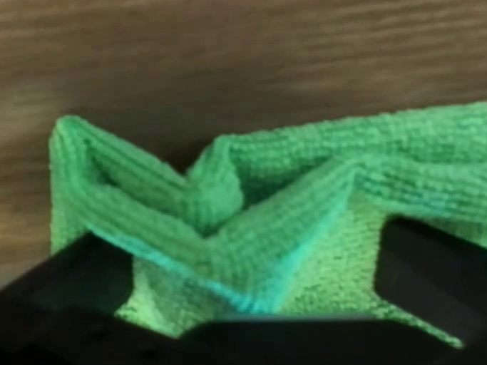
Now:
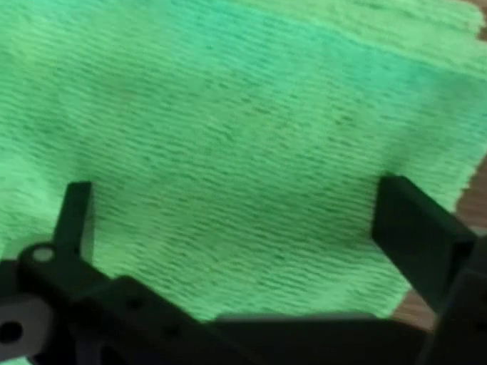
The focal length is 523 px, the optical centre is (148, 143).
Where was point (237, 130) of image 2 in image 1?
out of view
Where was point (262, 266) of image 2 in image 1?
out of view
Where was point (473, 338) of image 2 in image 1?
on the gripper
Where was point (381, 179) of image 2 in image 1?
moved
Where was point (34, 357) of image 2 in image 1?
on the gripper
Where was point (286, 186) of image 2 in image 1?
out of view
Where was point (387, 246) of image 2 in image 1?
on the gripper
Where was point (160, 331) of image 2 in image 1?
on the gripper
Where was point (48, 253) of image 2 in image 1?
on the gripper
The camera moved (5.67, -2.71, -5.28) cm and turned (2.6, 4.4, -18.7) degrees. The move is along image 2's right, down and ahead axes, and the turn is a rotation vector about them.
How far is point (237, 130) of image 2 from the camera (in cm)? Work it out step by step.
In image 1: out of view, so can't triangulate
Depth: about 15.8 cm
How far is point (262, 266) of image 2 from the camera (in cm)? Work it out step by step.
In image 1: out of view, so can't triangulate
Depth: about 16.8 cm
